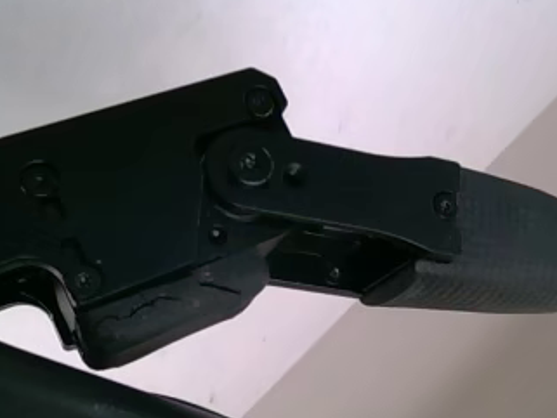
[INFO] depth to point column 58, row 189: 8 centimetres
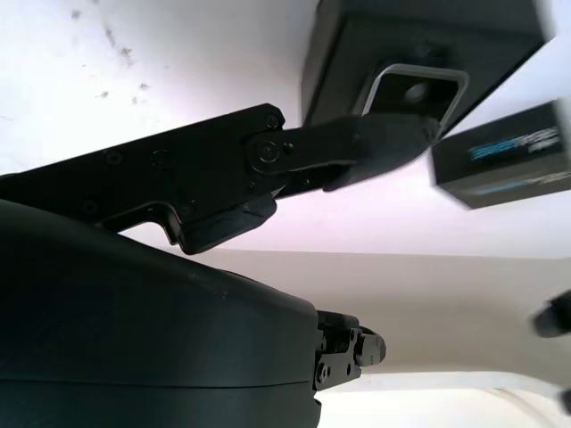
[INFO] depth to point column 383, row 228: 59 centimetres
